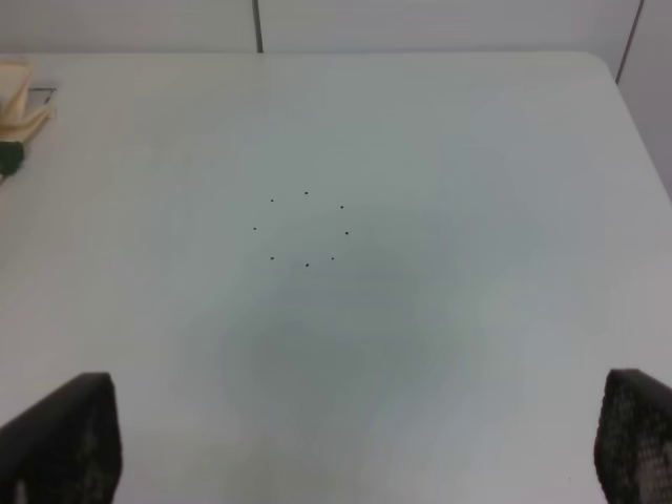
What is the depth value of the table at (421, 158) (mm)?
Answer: The table at (421, 158) sits about 586mm away.
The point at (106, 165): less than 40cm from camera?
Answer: No
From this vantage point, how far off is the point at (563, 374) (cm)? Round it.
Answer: About 43cm from the camera.
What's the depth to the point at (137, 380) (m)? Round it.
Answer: Close to 0.42m.
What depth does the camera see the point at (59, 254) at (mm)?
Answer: It's about 499mm away.
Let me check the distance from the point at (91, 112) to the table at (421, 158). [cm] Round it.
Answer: ~32cm
